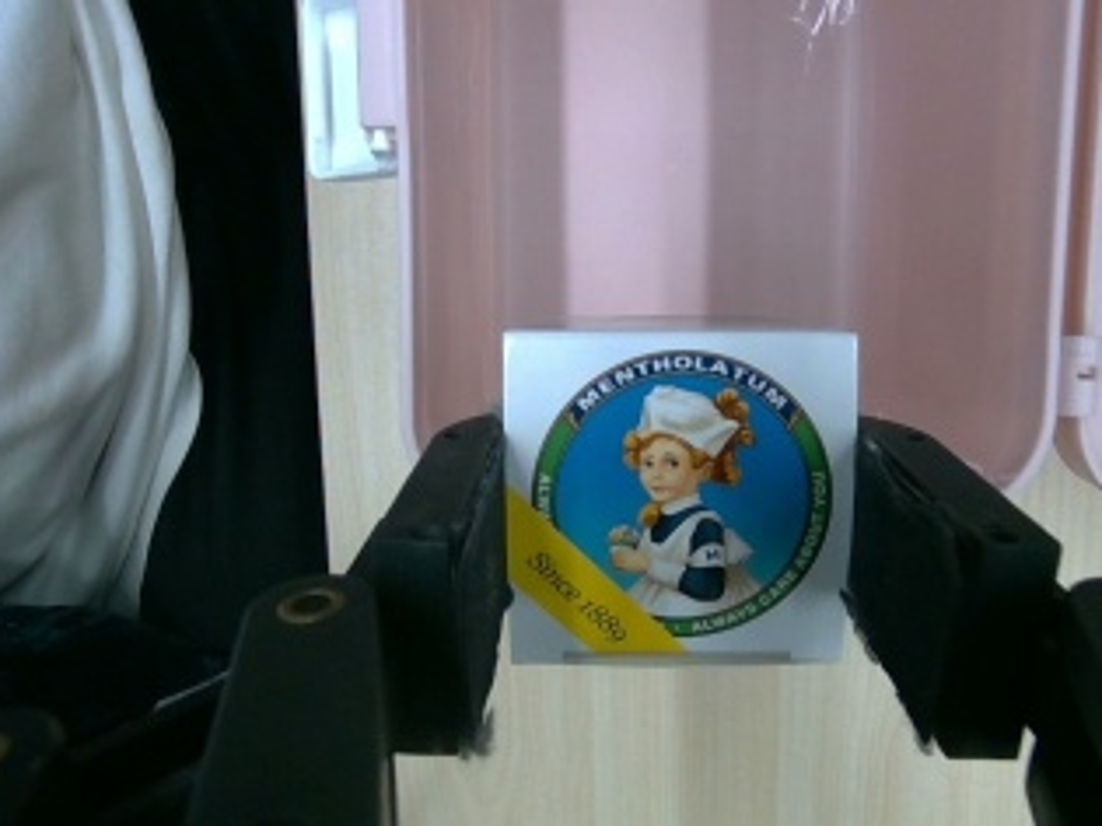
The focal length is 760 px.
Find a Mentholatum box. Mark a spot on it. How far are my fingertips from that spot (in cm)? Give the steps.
Where the fingertips would meet: pixel (667, 463), depth ~ 11.2 cm
Mentholatum box: pixel (676, 425), depth ~ 9.0 cm
Forward = object depth - fingertip depth = 9.0 - 11.2 = -2.2 cm
Right of the fingertips ~ -0.1 cm
Down from the fingertips ~ -0.6 cm
Distance = sqrt(forward**2 + right**2 + down**2) = sqrt((-2.2)**2 + (-0.1)**2 + (-0.6)**2) = 2.3 cm
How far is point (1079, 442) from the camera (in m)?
0.191
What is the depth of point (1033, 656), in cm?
7.2
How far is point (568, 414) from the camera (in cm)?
9.1
